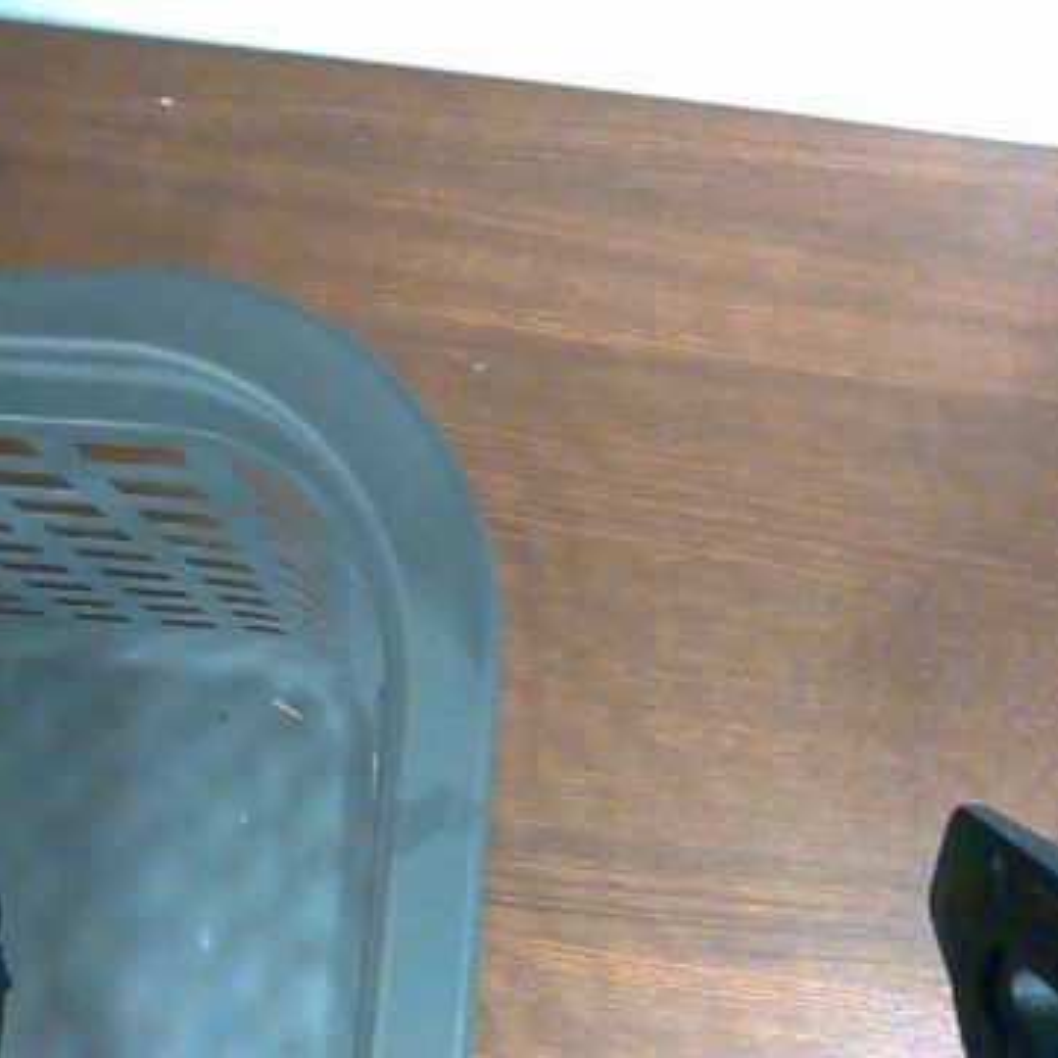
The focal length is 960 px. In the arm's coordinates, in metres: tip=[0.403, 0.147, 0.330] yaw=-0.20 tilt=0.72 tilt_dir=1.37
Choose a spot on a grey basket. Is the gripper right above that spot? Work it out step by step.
Grey basket: at (7, 545)
Spot straight below the gripper: (465, 839)
Error right in the image ≈ -0.148 m
Error up in the image ≈ 0.083 m
Image right, in the arm's axes = (cos(yaw), sin(yaw)) = (cos(-0.20), sin(-0.20)) = (0.980, -0.199)
Image up, in the arm's axes = (-sin(yaw), cos(yaw)) = (0.199, 0.980)
Move = error right · image right + error up · image up = -0.148 · (0.980, -0.199) + 0.083 · (0.199, 0.980) = (-0.129, 0.111) m
New position = tip + move = (0.403, 0.147) + (-0.129, 0.111) = (0.274, 0.258) m
Length of the move = √((-0.129)² + 0.111²) = 0.170 m
Lined up (within 0.02 m)? 0.170 ≥ 0.02, so no
